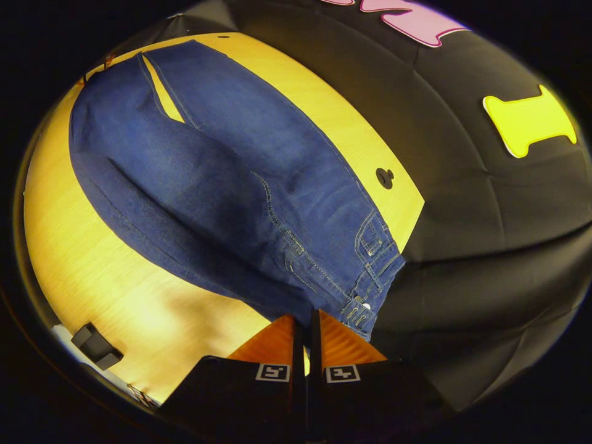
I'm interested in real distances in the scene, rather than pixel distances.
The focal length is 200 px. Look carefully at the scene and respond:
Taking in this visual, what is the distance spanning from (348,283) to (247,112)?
33.3 centimetres

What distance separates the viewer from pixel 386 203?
1.206 ft

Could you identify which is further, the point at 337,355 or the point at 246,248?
the point at 246,248

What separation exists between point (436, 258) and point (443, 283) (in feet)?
0.358

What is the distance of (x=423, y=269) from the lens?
0.536 meters

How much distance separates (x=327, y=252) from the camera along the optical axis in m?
0.243

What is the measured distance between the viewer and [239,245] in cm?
19.2

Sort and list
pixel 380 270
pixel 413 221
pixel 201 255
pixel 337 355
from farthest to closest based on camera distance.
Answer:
1. pixel 413 221
2. pixel 380 270
3. pixel 201 255
4. pixel 337 355

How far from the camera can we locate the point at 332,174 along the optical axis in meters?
0.300

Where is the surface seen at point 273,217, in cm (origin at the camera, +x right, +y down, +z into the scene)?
(-2.5, -0.5, 21.6)

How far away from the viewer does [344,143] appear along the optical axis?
0.370 meters

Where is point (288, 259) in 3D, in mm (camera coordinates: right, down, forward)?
(-9, 46, 210)

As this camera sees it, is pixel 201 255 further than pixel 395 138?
No

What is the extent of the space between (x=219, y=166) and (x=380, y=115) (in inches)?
17.56

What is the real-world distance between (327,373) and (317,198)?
236 mm

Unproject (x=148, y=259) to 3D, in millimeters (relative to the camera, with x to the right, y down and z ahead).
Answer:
(-151, 42, 158)

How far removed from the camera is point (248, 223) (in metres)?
0.201

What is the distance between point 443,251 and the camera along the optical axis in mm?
500

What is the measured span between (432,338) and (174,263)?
64.9 cm

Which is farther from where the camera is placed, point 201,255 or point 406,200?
point 406,200

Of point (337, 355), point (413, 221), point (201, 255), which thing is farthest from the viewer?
point (413, 221)

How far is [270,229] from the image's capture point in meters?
0.211

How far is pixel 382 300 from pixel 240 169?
295 mm
